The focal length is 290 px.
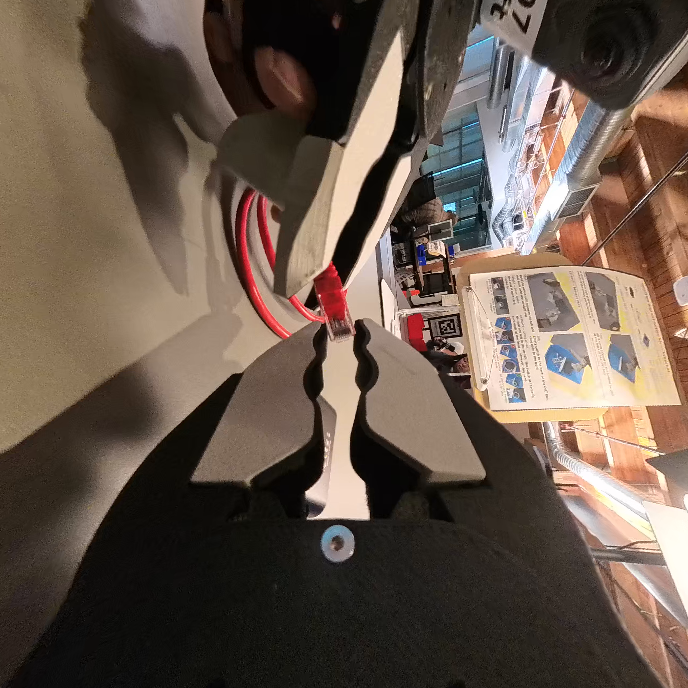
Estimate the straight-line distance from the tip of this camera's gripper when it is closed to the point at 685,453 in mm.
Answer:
675

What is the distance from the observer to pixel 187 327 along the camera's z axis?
13.2 cm

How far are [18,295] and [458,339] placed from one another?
4204 millimetres

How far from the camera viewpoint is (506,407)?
0.539 metres

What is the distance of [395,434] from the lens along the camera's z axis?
74mm

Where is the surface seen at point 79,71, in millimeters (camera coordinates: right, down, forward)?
(-95, -98, 103)

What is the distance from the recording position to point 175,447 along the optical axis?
71 mm

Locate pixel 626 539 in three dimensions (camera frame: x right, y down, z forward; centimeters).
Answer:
(350.5, 242.5, 358.1)

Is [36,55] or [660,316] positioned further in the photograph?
[660,316]

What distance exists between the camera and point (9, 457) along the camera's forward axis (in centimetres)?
7.5

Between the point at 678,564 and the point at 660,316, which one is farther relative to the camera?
the point at 660,316

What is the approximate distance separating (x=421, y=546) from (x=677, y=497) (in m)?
5.157

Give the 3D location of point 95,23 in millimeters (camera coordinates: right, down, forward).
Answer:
(-95, -123, 111)

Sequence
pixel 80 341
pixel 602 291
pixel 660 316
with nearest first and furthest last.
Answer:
1. pixel 80 341
2. pixel 602 291
3. pixel 660 316

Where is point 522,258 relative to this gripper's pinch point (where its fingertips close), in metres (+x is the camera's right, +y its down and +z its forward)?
(0.381, -0.172, 0.469)

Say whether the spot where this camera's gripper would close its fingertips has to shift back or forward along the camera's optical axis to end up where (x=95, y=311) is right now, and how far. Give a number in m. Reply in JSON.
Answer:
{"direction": "back", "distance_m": 0.046}

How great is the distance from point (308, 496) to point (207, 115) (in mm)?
228

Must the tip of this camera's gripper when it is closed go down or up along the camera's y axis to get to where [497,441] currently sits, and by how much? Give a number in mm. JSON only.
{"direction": "down", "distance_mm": 33}

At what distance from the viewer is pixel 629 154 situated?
3.740 m

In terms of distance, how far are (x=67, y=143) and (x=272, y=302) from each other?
0.388 feet

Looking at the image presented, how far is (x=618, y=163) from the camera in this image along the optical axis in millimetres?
3984

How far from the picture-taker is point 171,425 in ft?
0.388

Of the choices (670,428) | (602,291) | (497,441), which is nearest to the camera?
(497,441)

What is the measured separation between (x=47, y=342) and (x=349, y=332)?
0.100 m

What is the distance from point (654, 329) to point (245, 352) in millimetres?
858

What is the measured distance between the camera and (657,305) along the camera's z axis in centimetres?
361.8

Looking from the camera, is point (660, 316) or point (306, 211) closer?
point (306, 211)
